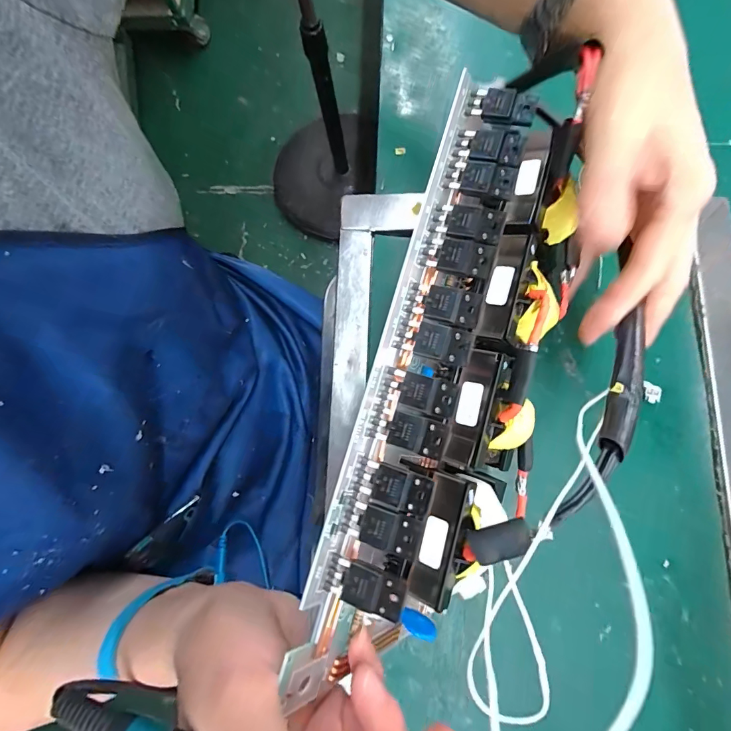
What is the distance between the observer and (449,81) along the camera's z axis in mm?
317

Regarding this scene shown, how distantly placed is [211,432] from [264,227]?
933 millimetres

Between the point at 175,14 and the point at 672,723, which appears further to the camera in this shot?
the point at 175,14

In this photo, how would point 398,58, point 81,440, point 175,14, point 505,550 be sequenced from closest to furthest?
point 505,550
point 81,440
point 398,58
point 175,14

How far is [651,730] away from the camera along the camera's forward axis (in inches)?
9.69

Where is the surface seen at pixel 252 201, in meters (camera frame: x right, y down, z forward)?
(-0.331, -0.490, 1.173)

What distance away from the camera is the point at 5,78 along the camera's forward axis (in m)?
0.17

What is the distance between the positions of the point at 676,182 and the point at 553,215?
0.173 feet

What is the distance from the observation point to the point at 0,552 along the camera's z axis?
7.68 inches

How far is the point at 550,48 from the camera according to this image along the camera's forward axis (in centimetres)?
19.5

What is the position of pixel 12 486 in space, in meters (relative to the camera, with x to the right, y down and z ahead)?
(-0.150, 0.051, 0.184)

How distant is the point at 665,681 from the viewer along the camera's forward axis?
9.80 inches

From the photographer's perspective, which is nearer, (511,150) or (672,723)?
(511,150)

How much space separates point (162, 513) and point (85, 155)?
0.782 feet

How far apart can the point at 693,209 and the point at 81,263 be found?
288 mm

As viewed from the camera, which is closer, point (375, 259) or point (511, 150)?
point (511, 150)

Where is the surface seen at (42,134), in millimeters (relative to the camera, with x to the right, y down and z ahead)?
(-146, -106, 184)

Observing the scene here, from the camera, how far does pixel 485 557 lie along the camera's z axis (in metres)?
0.16

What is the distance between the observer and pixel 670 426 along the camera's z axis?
0.888 feet

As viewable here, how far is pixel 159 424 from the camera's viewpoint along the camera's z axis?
0.27 m

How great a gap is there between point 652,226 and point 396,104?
22.8cm

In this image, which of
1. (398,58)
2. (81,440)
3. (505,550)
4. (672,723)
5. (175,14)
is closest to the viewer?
(505,550)

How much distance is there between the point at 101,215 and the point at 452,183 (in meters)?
0.18
